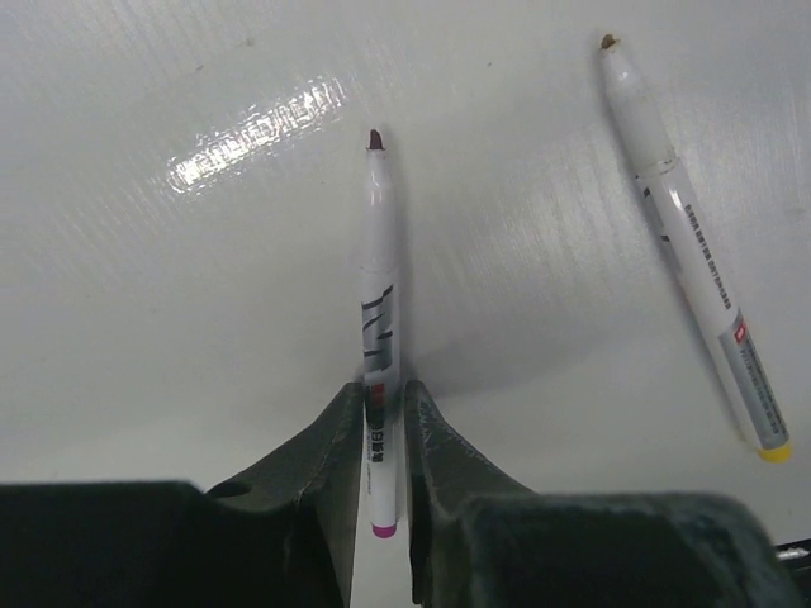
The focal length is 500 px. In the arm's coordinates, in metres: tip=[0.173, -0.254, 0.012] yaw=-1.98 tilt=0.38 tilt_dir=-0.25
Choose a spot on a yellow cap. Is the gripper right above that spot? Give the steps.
Yellow cap: at (778, 455)
Going straight down, the gripper lands at: (384, 391)
Error right in the image: about 0.117 m
Error up in the image: about -0.014 m
Image right, in the arm's axes = (cos(yaw), sin(yaw)) = (cos(-1.98), sin(-1.98)) = (-0.398, -0.917)
Image up, in the arm's axes = (-sin(yaw), cos(yaw)) = (0.917, -0.398)
Move = error right * image right + error up * image up = 0.117 * (-0.398, -0.917) + (-0.014) * (0.917, -0.398) = (-0.059, -0.102) m
Target = tip + move = (0.173, -0.254) + (-0.059, -0.102) = (0.114, -0.356) m
Distance to move = sqrt((-0.059)^2 + (-0.102)^2) = 0.118 m
Lined up (within 0.02 m)? 0.118 >= 0.02, so no
